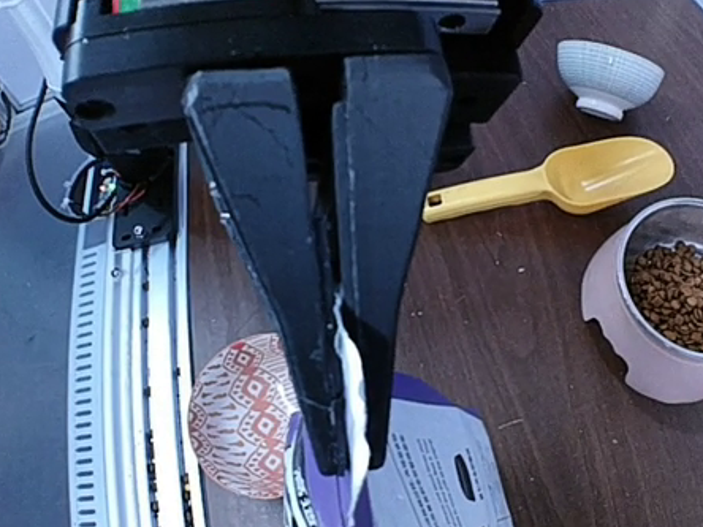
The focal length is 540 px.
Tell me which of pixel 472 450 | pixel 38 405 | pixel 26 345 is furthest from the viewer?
pixel 26 345

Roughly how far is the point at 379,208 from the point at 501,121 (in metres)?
0.471

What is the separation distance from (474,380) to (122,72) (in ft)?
1.190

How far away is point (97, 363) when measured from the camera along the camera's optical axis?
1.471 ft

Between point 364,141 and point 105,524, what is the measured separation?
16.66 inches

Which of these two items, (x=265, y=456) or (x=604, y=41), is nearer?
(x=265, y=456)

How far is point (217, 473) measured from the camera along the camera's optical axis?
0.338 metres

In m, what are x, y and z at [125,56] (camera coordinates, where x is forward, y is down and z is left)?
(0.084, -0.036, 0.039)

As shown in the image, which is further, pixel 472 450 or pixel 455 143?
pixel 472 450

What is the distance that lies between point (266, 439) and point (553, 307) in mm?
250

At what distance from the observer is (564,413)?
374 millimetres

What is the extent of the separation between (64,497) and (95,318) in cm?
17.1

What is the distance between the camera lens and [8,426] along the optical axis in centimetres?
42.8

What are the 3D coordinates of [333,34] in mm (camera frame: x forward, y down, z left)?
(90, -41, 3)

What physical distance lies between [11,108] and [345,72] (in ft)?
2.501

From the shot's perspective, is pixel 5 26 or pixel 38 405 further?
pixel 5 26

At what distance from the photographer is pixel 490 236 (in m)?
0.456

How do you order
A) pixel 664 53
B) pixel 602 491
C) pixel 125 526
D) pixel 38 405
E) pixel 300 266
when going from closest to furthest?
1. pixel 300 266
2. pixel 602 491
3. pixel 125 526
4. pixel 38 405
5. pixel 664 53

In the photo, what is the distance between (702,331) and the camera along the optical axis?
348 mm

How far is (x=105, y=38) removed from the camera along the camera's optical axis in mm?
84

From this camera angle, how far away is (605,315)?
14.84 inches

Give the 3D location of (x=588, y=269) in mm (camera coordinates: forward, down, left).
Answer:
(422, 4, -199)

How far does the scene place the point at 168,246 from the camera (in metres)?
0.502
